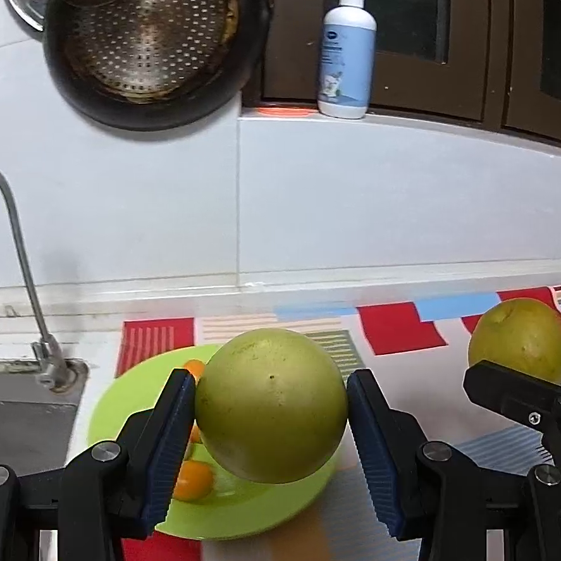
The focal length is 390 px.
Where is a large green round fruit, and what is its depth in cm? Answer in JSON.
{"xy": [269, 398], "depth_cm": 9.9}
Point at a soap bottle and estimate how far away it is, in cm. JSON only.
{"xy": [350, 27], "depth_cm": 35.4}
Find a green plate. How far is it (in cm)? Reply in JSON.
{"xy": [238, 506], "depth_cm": 25.3}
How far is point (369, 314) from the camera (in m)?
0.485
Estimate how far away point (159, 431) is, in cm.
8.6
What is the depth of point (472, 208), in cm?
48.5
